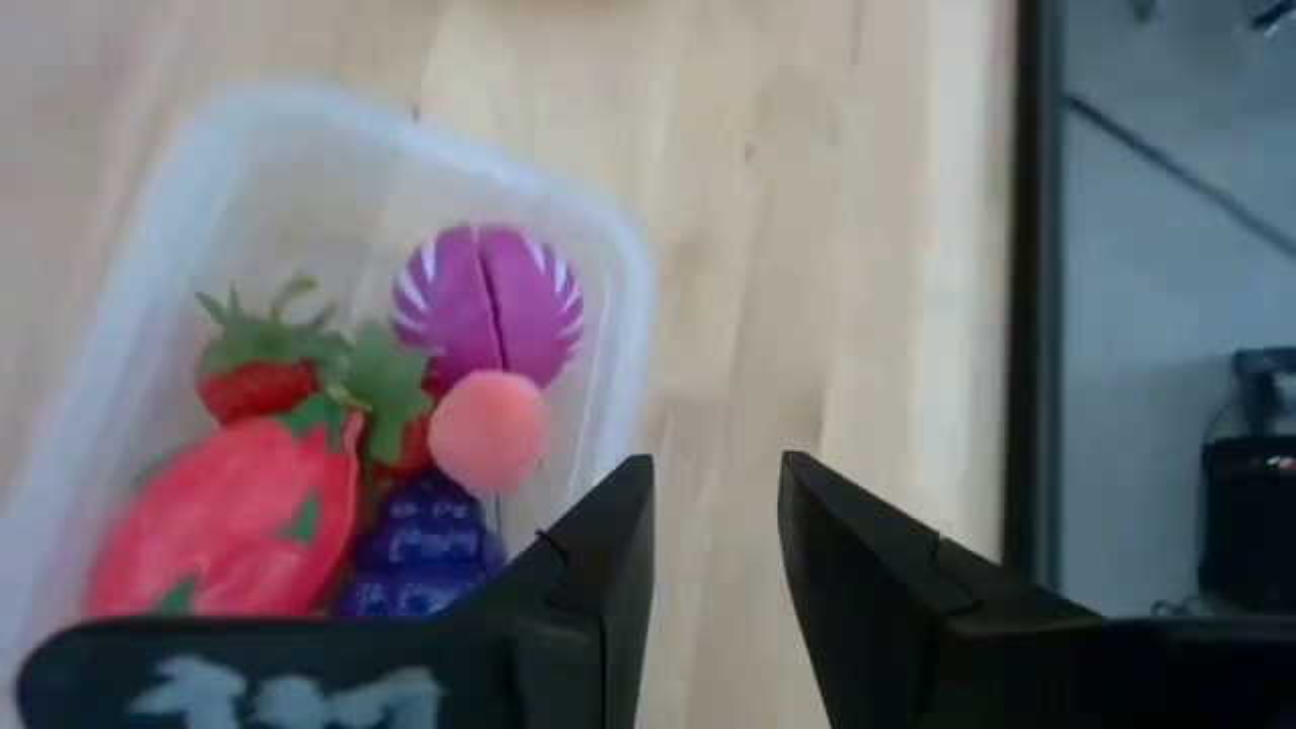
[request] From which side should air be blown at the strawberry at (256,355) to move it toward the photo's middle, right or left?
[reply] left
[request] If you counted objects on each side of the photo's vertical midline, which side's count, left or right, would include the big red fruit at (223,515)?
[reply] left
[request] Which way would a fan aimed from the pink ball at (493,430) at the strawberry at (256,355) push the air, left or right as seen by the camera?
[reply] left
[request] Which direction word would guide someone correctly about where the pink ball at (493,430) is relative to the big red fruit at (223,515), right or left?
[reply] right
